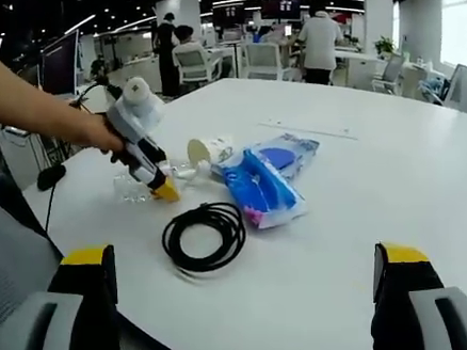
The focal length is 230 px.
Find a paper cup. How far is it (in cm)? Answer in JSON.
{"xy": [215, 149], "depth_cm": 42.7}
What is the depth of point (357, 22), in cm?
466.2
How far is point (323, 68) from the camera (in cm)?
254.4
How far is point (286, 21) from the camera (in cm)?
299.5
